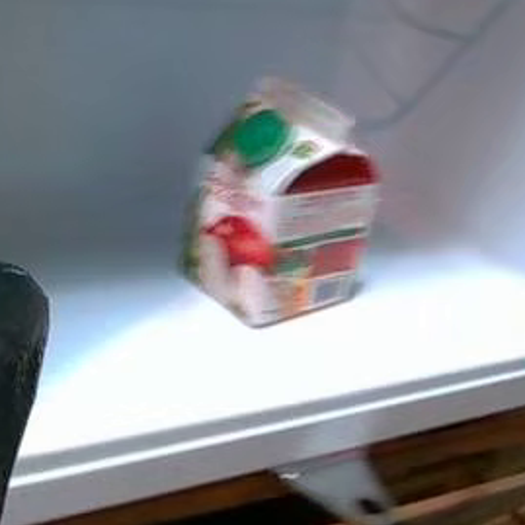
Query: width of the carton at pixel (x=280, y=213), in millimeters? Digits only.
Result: 88
